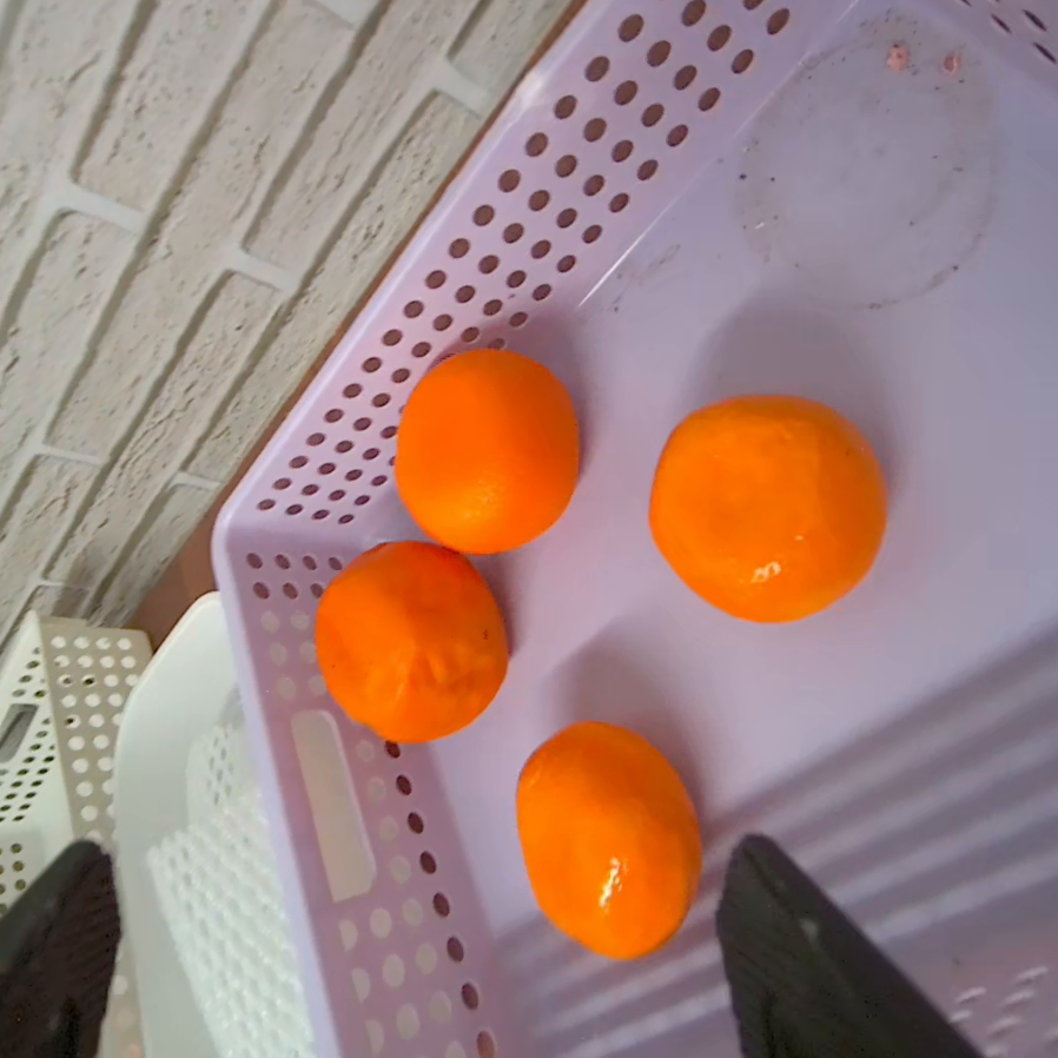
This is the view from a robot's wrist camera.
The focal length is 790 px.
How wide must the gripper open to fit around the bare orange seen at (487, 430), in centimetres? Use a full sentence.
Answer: The bare orange seen at (487, 430) has a width of 7.0 centimetres.
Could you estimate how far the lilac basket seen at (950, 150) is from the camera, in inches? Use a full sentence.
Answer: Measured from the camera, the lilac basket seen at (950, 150) is 9.3 inches away.
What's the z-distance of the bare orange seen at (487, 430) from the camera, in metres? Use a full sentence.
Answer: Relative to the camera, the bare orange seen at (487, 430) sits at a depth of 0.290 metres.
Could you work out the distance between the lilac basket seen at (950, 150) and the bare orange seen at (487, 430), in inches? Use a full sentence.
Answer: Between the lilac basket seen at (950, 150) and the bare orange seen at (487, 430), the distance is 6.5 inches.
